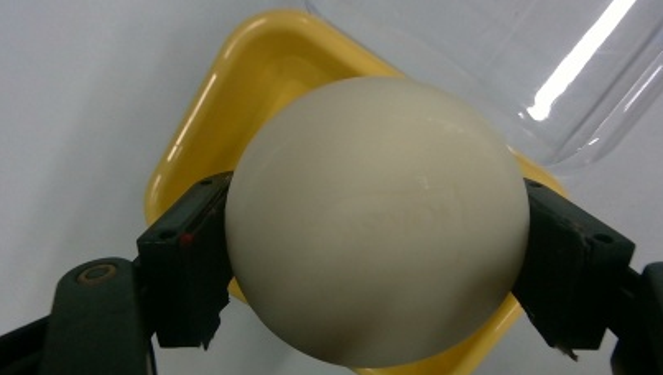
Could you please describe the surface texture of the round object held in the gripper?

Mostly smooth, with faint marks

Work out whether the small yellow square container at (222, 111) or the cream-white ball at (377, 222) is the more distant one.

small yellow square container

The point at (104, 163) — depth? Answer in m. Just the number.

0.161

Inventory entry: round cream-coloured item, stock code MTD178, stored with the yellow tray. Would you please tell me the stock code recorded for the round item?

The stock code recorded for the round item is MTD178.

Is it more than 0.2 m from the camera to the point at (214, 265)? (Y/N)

N

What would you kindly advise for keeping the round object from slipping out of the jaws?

Grip it evenly from both sides

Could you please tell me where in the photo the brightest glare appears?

On the clear plastic, upper right

